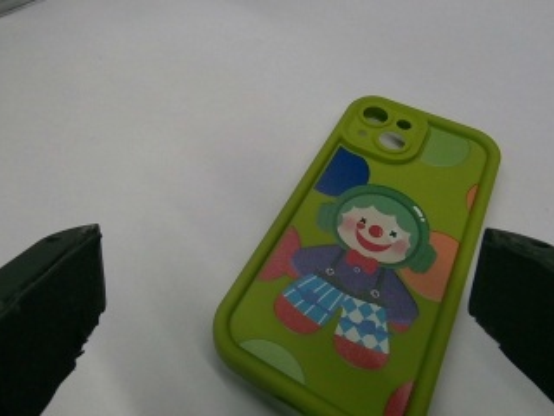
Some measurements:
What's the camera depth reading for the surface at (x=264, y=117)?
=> 208 mm
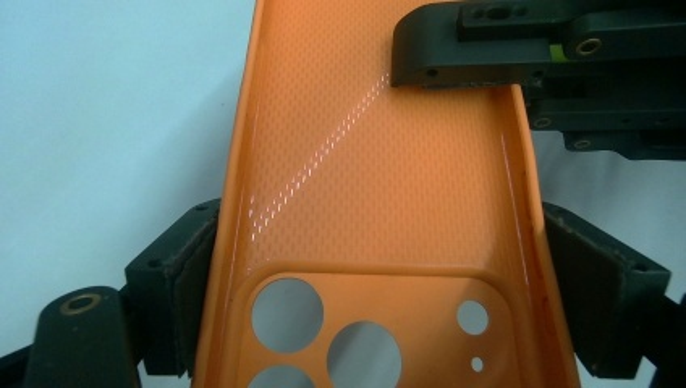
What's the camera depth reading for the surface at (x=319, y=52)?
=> 101 mm
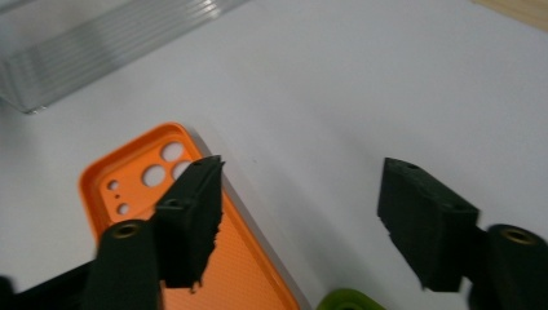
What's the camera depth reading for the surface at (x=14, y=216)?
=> 191 mm
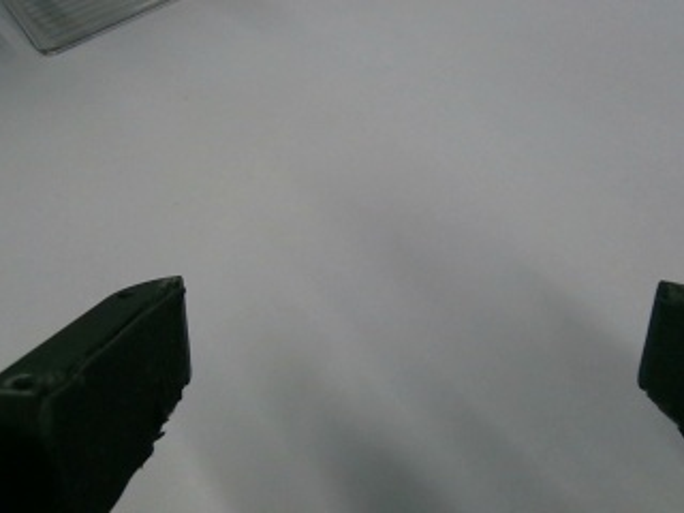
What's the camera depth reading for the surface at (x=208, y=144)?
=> 218 mm
